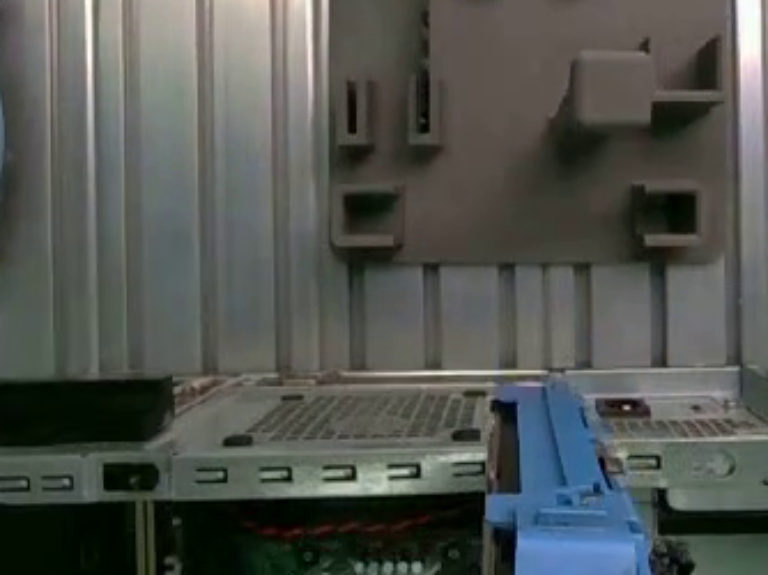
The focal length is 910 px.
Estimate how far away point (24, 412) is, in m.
0.335
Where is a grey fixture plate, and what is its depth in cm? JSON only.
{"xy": [532, 60], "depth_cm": 46.9}
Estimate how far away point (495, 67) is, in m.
0.469
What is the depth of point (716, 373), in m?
0.466
